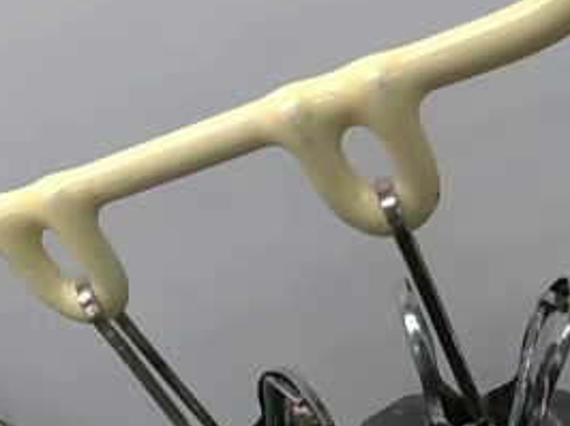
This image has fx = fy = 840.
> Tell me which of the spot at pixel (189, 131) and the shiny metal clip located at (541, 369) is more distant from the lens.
spot at pixel (189, 131)
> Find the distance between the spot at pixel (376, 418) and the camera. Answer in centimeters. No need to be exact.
9
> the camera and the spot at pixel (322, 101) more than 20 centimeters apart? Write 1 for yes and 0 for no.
0
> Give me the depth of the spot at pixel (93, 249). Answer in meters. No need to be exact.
0.14
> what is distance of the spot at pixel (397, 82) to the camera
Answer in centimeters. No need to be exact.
10
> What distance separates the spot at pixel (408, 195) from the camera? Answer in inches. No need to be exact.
4
